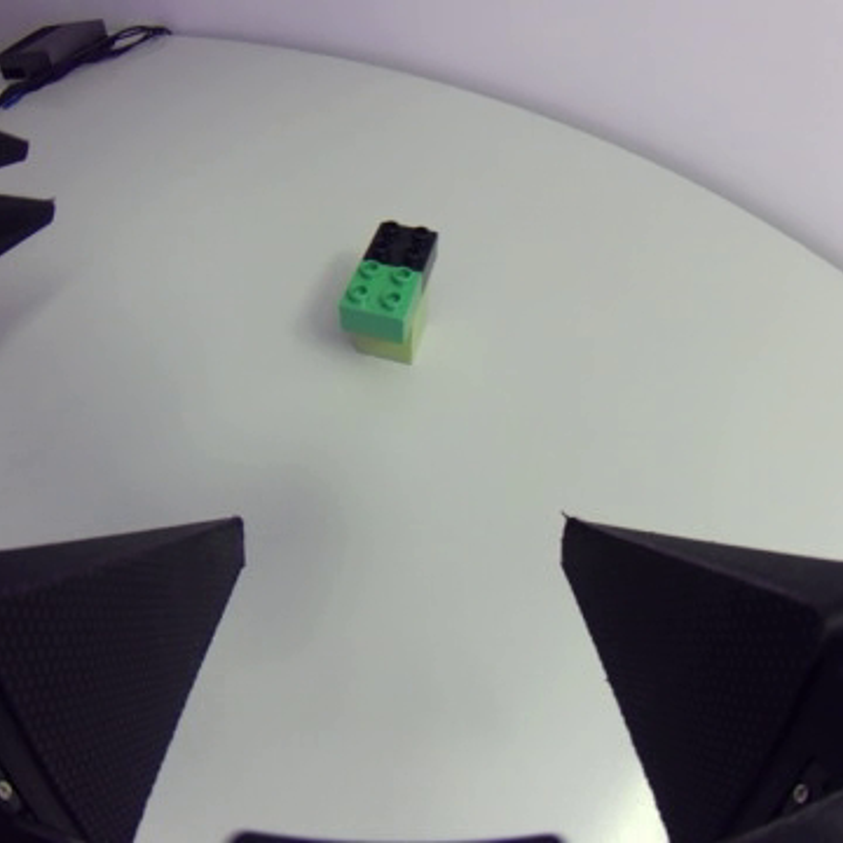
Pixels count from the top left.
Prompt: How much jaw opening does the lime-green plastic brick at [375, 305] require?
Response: about 3.3 cm

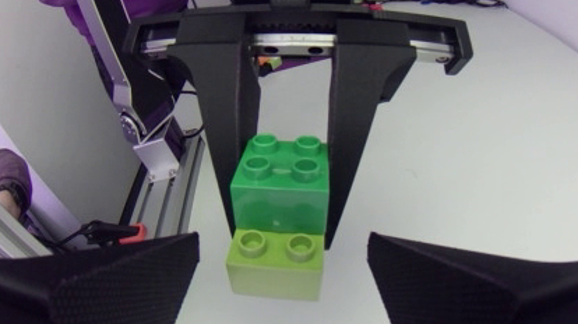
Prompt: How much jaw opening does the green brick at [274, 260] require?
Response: about 3.0 cm

